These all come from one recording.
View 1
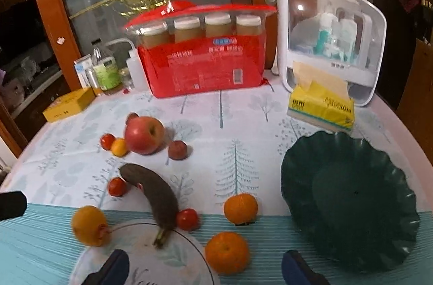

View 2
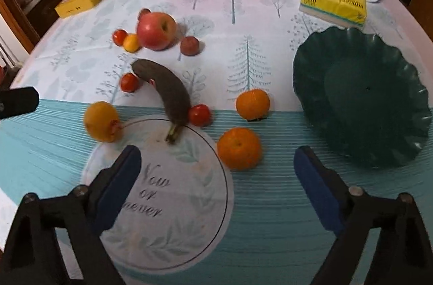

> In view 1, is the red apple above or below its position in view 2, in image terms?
below
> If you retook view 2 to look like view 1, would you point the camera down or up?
up
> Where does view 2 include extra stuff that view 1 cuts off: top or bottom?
bottom
